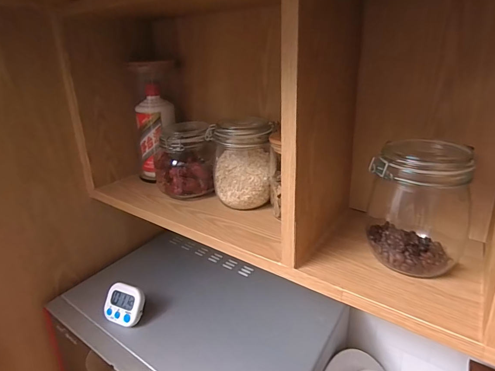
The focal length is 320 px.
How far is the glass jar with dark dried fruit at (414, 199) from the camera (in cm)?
37.9
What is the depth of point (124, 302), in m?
0.52
